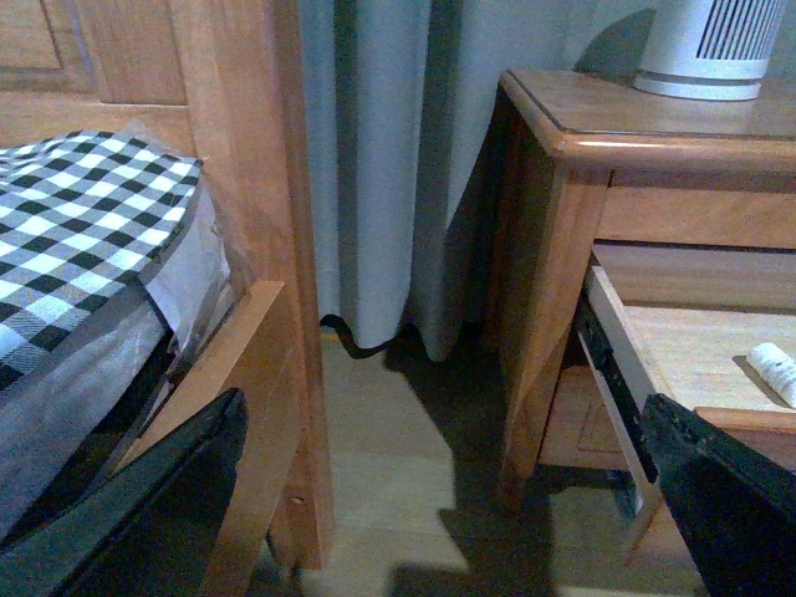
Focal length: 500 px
Along the tool axis, the checked cover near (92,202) sits beyond the tool tip by 17.8 cm.
Along the tool axis, the drawer near (669,322) sits beyond the tool tip by 28.2 cm.
Horizontally, the drawer near (669,322) is offset from the gripper to the right.
Compared with the fingertips, the checked cover sits off to the side by 17.1 cm to the left.
